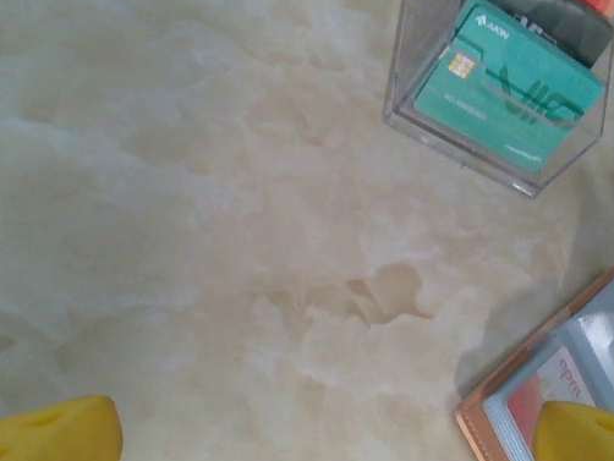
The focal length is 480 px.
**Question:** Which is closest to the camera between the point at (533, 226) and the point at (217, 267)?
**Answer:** The point at (217, 267)

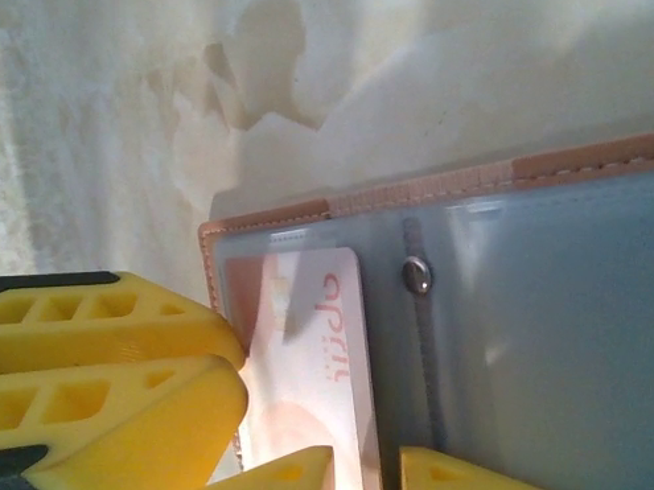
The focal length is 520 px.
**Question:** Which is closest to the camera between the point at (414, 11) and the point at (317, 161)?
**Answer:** The point at (414, 11)

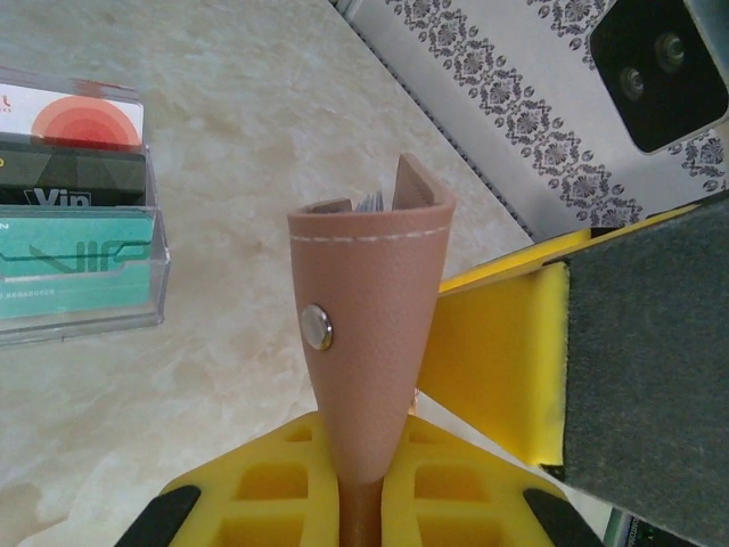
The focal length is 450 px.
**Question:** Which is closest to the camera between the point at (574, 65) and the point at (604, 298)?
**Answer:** The point at (604, 298)

